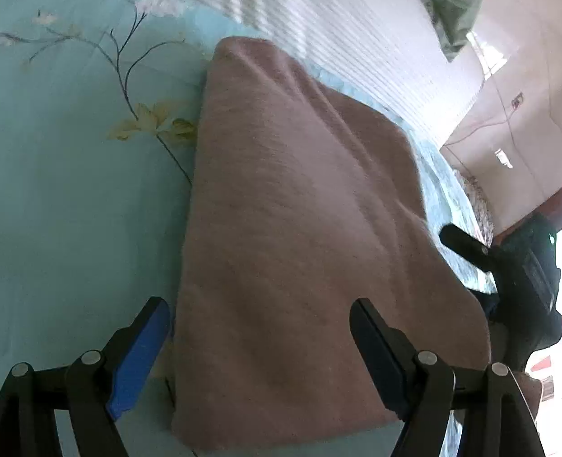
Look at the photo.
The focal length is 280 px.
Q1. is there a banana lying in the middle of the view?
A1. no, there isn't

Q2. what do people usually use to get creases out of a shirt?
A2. an iron

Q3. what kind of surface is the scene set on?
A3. a soft fabric covering

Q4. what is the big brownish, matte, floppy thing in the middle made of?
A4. fabric

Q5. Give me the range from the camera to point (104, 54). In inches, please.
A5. 6.5

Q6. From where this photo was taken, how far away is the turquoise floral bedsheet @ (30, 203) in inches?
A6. 3.9

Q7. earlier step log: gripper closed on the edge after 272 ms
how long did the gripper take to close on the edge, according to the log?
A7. it took 272 ms to close on the edge.

